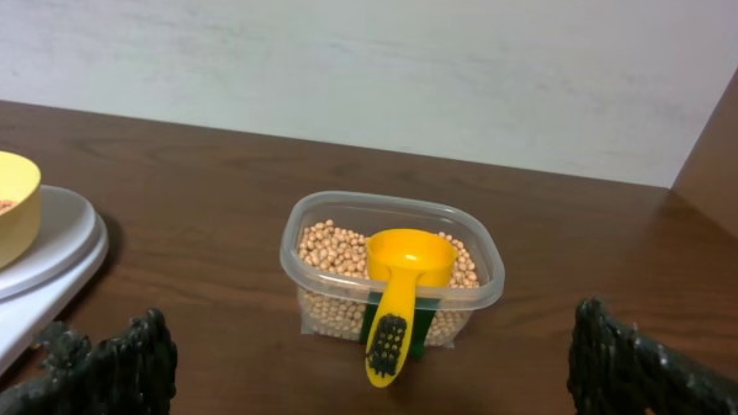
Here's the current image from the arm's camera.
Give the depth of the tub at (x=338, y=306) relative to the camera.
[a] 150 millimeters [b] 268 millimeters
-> b
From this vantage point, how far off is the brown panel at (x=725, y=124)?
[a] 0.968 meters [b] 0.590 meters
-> b
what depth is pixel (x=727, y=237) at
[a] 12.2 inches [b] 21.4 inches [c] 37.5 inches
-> b
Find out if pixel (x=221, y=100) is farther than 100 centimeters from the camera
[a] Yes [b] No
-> b
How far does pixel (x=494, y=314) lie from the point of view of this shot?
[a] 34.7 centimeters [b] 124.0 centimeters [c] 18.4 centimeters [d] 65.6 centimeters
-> a
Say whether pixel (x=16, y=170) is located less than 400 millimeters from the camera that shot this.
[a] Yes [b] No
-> a
